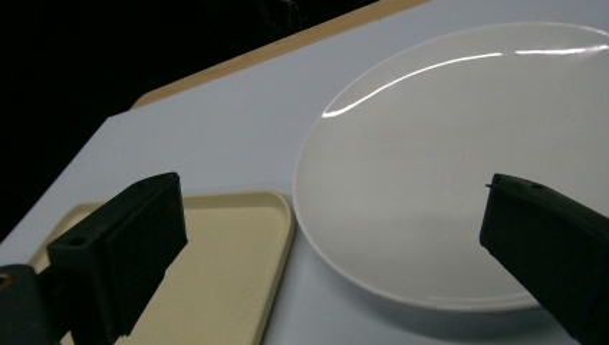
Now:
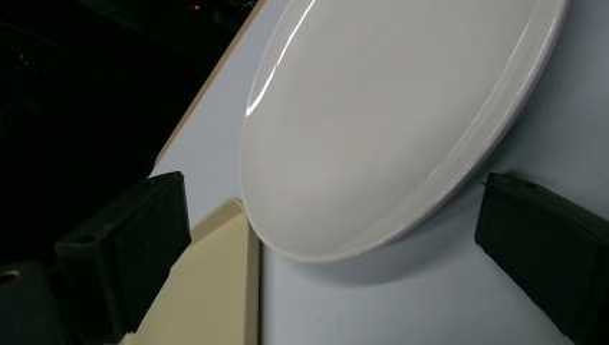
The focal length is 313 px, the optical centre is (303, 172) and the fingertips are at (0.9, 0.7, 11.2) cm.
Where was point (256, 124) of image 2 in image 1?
[330, 131]
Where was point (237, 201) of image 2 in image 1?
[278, 195]
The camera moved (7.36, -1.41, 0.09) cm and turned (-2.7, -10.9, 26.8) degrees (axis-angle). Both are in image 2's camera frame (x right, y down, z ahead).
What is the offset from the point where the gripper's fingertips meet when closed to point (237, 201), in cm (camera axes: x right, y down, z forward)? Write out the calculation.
In image 1: (278, 195)
Lens distortion: small
Corrected for the turn = (278, 195) rotated by (2.7, 10.9, -26.8) degrees = (345, 176)
Disparity in x = 345 - 237 = 108 px
Pixels from centre = 345 - 303 = 42 px
Depth = (focal length * move right - pixels from centre * move ahead) / disparity = (313 * 7.36 - 42 * 0.09) / 108 = (2303.68 - 3.78) / 108 = 2299.9 / 108 = 21.3 cm
Right of the camera = (x - centre x) * depth / focal length = (237 - 303) * 21.3 / 313 = -4.5 cm
Down from the camera = (y - centre y) * depth / focal length = (201 - 172) * 21.3 / 313 = 2.0 cm
Offset = (right, down, depth) - fingertips = (-4.5, 2.0, 21.3) - (0.9, 0.7, 11.2) = (-5.4, 1.3, 10.1) cm
Would closing now pinch that exact spot? no
